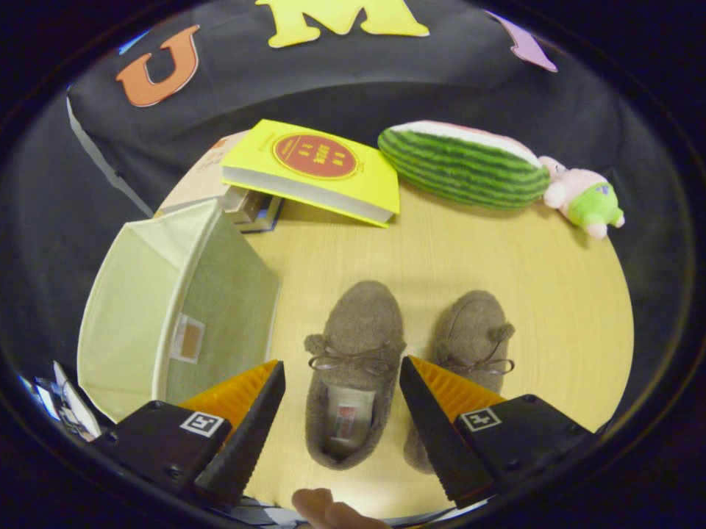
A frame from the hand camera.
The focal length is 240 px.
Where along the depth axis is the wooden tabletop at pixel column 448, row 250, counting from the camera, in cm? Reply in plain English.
In camera coordinates, the wooden tabletop at pixel column 448, row 250 has a depth of 32.6 cm.

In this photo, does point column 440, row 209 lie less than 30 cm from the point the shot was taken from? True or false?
False.

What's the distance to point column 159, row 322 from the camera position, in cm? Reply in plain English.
In this image, the depth of point column 159, row 322 is roughly 26.8 cm.

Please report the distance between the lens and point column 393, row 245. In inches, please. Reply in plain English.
In this image, the depth of point column 393, row 245 is roughly 13.4 in.

